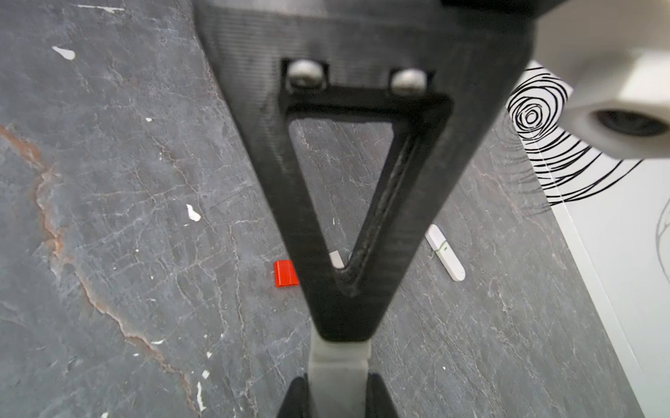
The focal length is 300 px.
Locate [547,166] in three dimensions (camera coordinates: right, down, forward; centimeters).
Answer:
(36.3, -6.7, 51.6)

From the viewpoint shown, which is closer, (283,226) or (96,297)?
(283,226)

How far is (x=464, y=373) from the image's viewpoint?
26.4 cm

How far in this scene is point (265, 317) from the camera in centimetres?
19.2

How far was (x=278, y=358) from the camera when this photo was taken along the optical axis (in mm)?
188

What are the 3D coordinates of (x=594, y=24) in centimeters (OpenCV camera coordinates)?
(6.8, -4.5, 8.0)

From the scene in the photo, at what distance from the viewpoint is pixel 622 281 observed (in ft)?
1.49

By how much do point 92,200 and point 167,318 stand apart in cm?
7.3

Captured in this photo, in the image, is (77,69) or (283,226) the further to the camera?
(77,69)

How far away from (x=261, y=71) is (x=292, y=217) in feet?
0.10

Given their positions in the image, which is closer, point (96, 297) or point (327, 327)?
point (327, 327)

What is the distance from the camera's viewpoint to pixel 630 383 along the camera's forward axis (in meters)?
0.45

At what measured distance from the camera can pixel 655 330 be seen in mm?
429

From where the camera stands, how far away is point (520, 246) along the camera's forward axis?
38.9 centimetres

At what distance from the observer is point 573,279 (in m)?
0.43

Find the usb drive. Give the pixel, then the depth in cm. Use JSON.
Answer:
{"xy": [338, 415], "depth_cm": 8.1}

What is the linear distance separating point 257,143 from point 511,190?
44.9cm

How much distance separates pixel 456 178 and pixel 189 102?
0.682ft
